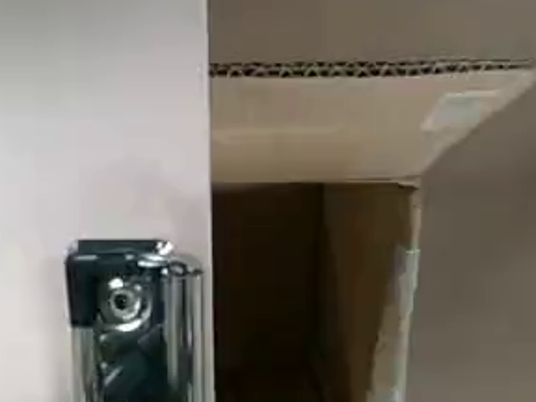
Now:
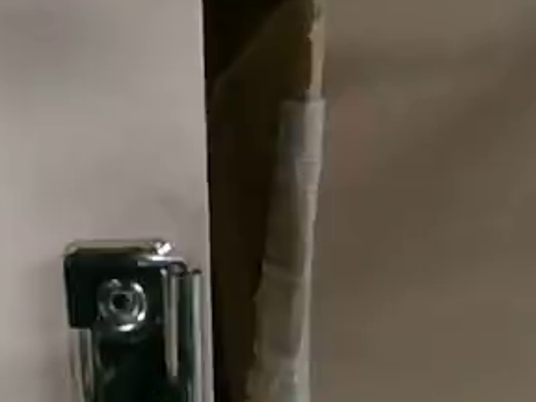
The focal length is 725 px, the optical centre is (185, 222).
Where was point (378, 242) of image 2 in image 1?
[468, 277]
